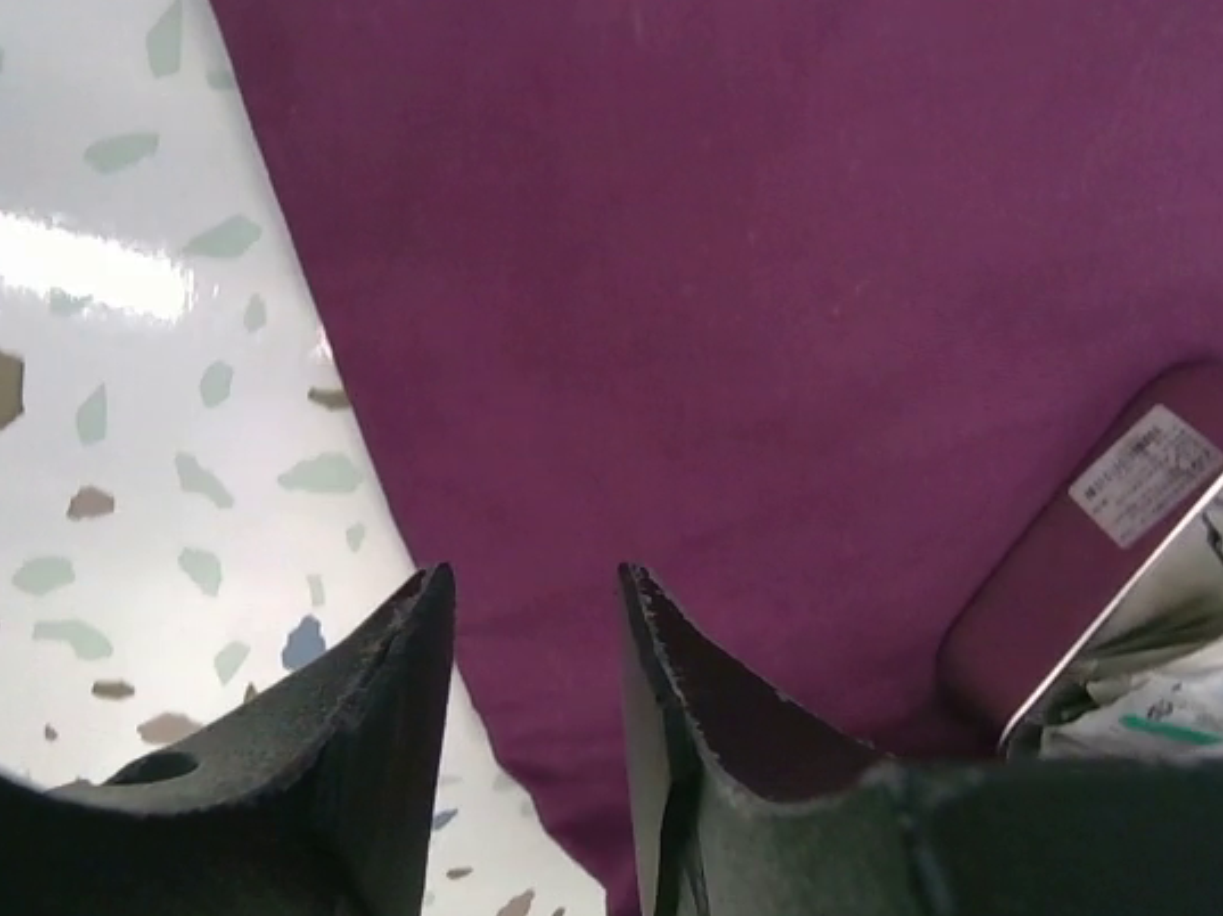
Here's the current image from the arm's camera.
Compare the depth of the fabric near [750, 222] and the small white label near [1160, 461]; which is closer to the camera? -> the fabric
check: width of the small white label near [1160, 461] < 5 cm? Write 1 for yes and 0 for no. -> 1
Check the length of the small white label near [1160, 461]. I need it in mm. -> ~40 mm
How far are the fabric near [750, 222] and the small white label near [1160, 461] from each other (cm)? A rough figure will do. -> ~16 cm
